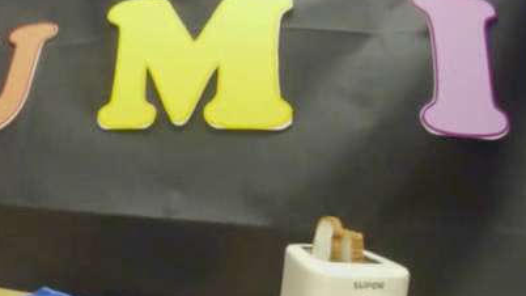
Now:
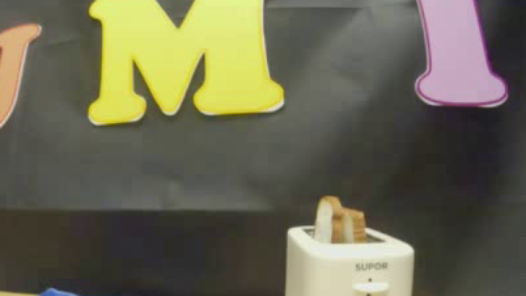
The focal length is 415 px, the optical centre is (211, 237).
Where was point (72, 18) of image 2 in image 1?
[89, 21]
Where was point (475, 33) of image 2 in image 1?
[483, 66]
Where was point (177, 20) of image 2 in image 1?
[194, 32]
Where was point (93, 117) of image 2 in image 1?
[102, 121]
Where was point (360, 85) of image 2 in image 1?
[367, 110]
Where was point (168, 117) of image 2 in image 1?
[176, 127]
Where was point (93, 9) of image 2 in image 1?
[111, 14]
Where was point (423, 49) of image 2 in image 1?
[431, 78]
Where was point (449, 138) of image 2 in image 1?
[448, 167]
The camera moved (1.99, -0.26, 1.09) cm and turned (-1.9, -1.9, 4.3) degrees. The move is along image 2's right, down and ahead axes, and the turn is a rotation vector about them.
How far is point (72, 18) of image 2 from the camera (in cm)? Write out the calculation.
Match in image 1: (89, 21)
Lens distortion: too large to triangulate
Estimated depth: about 69.6 cm
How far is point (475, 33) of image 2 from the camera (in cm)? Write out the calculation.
Match in image 1: (483, 66)
Lens distortion: too large to triangulate
Estimated depth: about 47.1 cm
